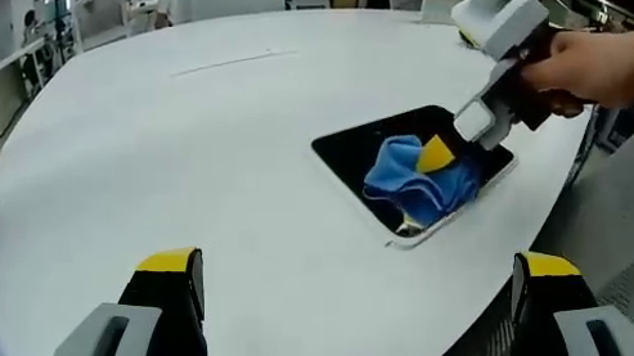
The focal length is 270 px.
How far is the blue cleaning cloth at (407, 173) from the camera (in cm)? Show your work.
True size ≈ 9.5 cm
Opposite edges: (377, 158), (465, 202)
Size in pixels = √((465 - 377)² + (202 - 158)²) = 98 px
Distance from the camera = focal length · true size / size in pixels = 270 · 9.5 / 98 = 26.2 cm
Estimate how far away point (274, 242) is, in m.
0.21
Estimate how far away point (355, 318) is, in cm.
16.8
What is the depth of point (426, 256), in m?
0.21
